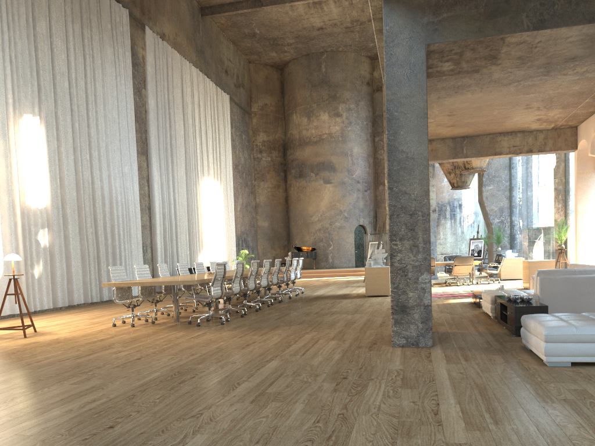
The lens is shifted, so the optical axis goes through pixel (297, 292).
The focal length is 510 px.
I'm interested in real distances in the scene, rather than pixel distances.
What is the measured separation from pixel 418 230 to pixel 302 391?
250cm

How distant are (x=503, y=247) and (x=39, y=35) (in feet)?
51.6

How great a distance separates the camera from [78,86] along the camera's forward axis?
1303 centimetres

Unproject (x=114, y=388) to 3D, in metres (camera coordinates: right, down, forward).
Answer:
(-1.56, 0.83, 4.36)

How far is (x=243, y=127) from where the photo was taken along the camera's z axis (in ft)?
86.5

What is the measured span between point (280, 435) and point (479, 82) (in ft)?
25.2

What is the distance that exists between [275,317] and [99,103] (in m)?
9.01

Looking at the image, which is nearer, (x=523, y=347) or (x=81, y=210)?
(x=523, y=347)

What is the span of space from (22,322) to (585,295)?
8.40 m

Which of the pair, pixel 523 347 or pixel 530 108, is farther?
pixel 530 108

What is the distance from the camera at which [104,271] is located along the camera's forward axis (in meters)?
13.9

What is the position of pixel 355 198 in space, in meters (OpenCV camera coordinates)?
(3.07, -4.97, 27.08)

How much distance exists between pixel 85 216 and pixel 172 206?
5.04 meters

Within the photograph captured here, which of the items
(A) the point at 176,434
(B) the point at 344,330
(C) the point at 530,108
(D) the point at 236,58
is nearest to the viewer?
(A) the point at 176,434

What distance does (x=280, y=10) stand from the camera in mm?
21766

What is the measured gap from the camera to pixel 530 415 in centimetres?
323

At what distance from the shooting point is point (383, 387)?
4.06 meters

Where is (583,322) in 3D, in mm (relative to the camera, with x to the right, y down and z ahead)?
(2565, 275, 4586)

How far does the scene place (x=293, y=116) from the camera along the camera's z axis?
27.6 meters

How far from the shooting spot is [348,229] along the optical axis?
2707 centimetres

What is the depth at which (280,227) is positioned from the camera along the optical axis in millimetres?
28816

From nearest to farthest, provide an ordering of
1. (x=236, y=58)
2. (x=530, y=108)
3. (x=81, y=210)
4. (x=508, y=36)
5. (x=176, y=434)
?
(x=176, y=434), (x=508, y=36), (x=530, y=108), (x=81, y=210), (x=236, y=58)

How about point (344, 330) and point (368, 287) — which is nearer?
point (344, 330)
